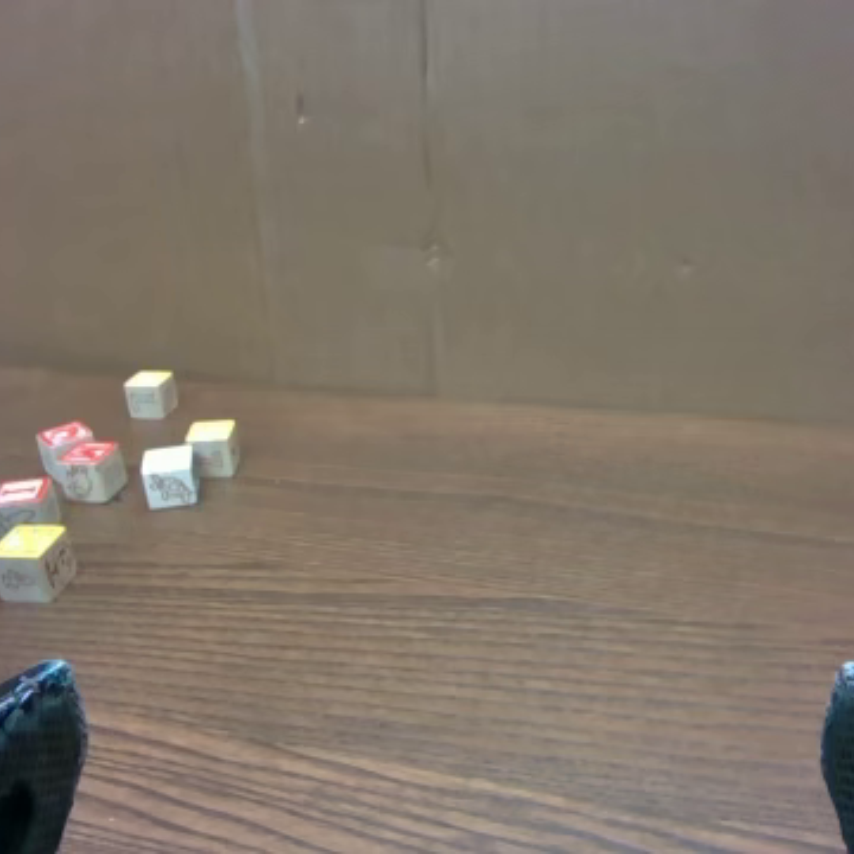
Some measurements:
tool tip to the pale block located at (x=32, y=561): 37.8 centimetres
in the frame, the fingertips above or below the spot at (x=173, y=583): below
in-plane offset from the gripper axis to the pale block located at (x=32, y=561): 22.0 centimetres to the left, 16.1 centimetres down
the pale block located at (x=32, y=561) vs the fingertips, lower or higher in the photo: higher
